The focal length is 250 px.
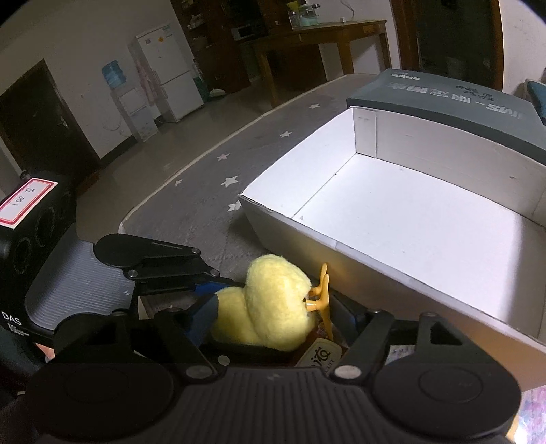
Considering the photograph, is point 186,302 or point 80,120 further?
point 80,120

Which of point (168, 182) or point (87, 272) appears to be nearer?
point (87, 272)

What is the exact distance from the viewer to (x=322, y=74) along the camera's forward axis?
2.135 meters

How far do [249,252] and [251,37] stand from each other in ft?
14.324

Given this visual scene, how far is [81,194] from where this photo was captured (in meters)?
2.722

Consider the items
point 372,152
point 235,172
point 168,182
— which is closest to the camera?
point 372,152

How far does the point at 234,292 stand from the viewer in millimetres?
153

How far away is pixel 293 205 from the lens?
250mm

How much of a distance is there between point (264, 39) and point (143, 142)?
2399mm

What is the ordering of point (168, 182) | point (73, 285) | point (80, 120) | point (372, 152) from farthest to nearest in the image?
point (80, 120) > point (168, 182) > point (372, 152) > point (73, 285)

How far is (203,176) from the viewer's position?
0.381 meters

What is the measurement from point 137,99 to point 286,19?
2189 mm

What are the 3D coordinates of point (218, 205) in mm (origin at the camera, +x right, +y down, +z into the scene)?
(-69, -38, 316)

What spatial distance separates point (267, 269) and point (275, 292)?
15 millimetres

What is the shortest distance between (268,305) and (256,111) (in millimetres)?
2619

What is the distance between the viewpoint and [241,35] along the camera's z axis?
10.113 feet

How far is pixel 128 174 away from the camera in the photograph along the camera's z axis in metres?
2.399

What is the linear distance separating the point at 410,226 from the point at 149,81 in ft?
12.218

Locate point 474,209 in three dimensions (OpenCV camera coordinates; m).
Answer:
(0.205, -0.027, 0.195)

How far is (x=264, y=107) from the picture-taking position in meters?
2.407

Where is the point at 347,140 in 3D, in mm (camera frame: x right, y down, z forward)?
(90, -114, 279)

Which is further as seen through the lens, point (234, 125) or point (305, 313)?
point (234, 125)

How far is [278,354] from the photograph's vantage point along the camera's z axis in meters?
0.130
